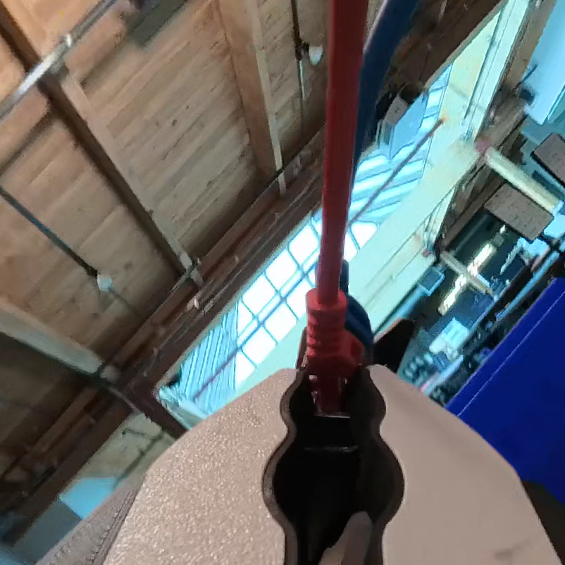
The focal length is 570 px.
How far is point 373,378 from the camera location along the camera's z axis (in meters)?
0.119

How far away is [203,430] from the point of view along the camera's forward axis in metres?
0.104

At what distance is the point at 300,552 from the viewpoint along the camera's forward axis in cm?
15.6

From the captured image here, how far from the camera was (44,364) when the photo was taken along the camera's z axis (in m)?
4.980

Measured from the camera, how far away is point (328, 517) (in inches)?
5.69

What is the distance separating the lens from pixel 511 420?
373mm
